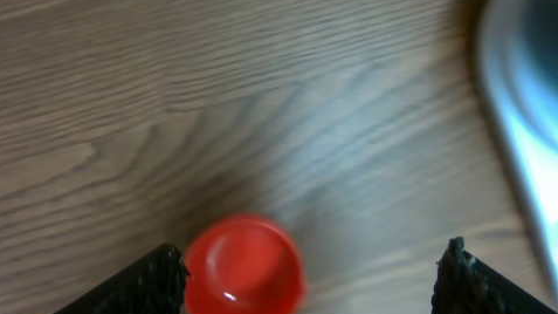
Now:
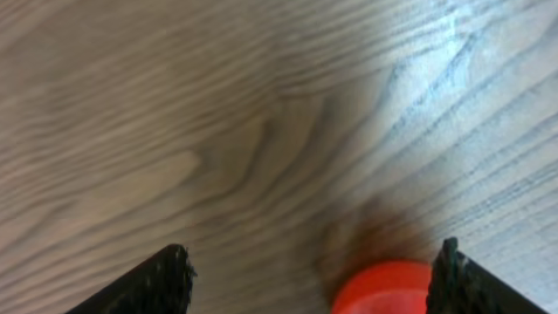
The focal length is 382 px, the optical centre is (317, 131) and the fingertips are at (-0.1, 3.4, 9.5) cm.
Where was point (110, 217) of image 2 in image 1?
[0, 195]
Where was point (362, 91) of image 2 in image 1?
[226, 112]
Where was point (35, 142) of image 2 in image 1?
out of view
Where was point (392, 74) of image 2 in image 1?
[248, 102]
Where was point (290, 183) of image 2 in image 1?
[166, 173]
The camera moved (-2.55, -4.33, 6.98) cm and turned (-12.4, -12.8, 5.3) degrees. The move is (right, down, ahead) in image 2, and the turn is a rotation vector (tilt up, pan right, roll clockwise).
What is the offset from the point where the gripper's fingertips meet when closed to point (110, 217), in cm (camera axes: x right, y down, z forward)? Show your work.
In image 1: (0, 195)
Lens distortion: small
Without the rotation = (0, 195) rotated by (12.4, 12.8, -5.3) degrees = (130, 130)
Shift in y = 130 - 217 = -87 px
Pixels from centre = 130 - 131 = -1 px
Depth = (focal length * move down - pixels from centre * move ahead) / shift = (382 * (-4.33) - (-1) * 6.98) / (-87) = (-1654.06 - (-6.98)) / (-87) = -1647.08 / (-87) = 18.9 cm
Right of the camera = (x - centre x) * depth / focal length = (110 - 317) * 18.9 / 382 = -10.2 cm
Down from the camera = (y - centre y) * depth / focal length = (217 - 131) * 18.9 / 382 = 4.3 cm
From the fingertips = (right, down, depth) - fingertips = (-10.2, 4.3, 18.9) - (-0.1, 3.4, 9.5) = (-10.1, 0.9, 9.4) cm
If I closed now, would that point be between the fingertips? no
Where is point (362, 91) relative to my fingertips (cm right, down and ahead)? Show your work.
In image 1: (226, 112)
Lens distortion: small
Without the rotation = (226, 112) rotated by (12.4, 12.8, -5.3) degrees = (306, 33)
Shift in y = 33 - 91 = -58 px
Pixels from centre = 33 - 131 = -98 px
Depth = (focal length * move down - pixels from centre * move ahead) / shift = (382 * (-4.33) - (-98) * 6.98) / (-58) = (-1654.06 - (-684.04)) / (-58) = -970.02 / (-58) = 16.7 cm
Right of the camera = (x - centre x) * depth / focal length = (362 - 317) * 16.7 / 382 = 2.0 cm
Down from the camera = (y - centre y) * depth / focal length = (91 - 131) * 16.7 / 382 = -1.7 cm
From the fingertips = (right, down, depth) - fingertips = (2.0, -1.7, 16.7) - (-0.1, 3.4, 9.5) = (2.1, -5.1, 7.2) cm
If I closed now, would that point be between the fingertips? no
